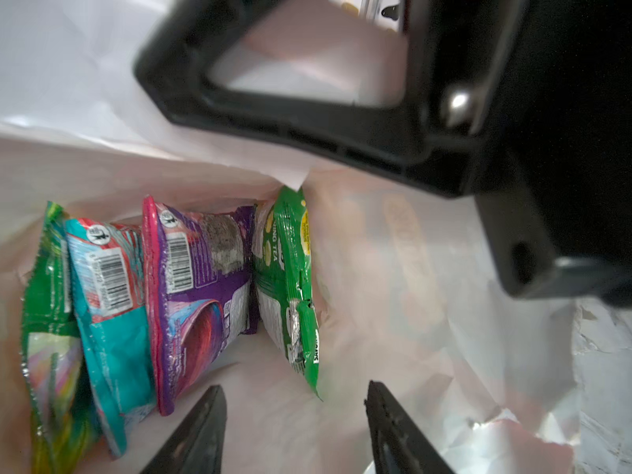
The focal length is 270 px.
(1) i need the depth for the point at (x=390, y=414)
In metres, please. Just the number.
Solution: 0.075
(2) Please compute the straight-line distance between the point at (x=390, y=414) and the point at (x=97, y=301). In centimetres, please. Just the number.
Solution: 14.3
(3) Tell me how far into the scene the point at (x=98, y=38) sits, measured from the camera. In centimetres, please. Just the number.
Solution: 5.4
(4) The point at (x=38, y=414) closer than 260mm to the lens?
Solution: Yes
